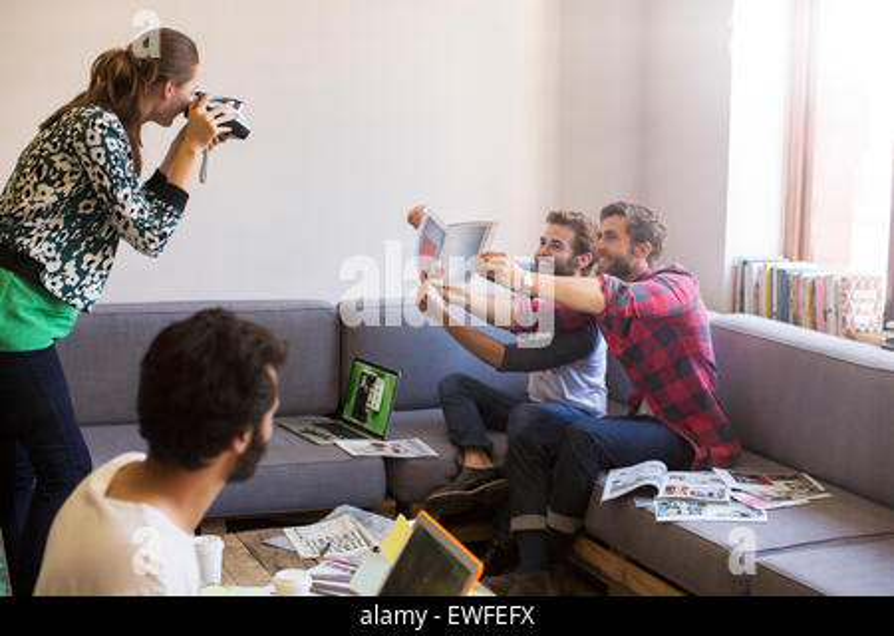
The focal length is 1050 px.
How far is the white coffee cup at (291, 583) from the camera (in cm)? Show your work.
Endpoints: (272, 582), (310, 582)
Actual span ≈ 6.5 cm
Span in pixels = 310 - 272 = 38 px
Depth = focal length × actual span / span in pixels = 1050 × 6.5 / 38 = 179.6 cm
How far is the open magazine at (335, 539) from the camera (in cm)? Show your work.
Endpoints: (292, 549), (366, 531)
Actual span ≈ 16.7 cm
Span in pixels = √((366 - 292)² + (549 - 531)²) = 76 px
Depth = focal length × actual span / span in pixels = 1050 × 16.7 / 76 = 230.7 cm
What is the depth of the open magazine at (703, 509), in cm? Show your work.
Endpoints: (653, 510), (766, 511)
Actual span ≈ 26.9 cm
Span in pixels = √((766 - 653)² + (511 - 510)²) = 113 px
Depth = focal length × actual span / span in pixels = 1050 × 26.9 / 113 = 250.0 cm
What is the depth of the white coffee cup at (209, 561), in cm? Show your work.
Endpoints: (208, 534), (216, 586)
Actual span ≈ 10.0 cm
Span in pixels = √((216 - 208)² + (586 - 534)²) = 53 px
Depth = focal length × actual span / span in pixels = 1050 × 10.0 / 53 = 198.1 cm
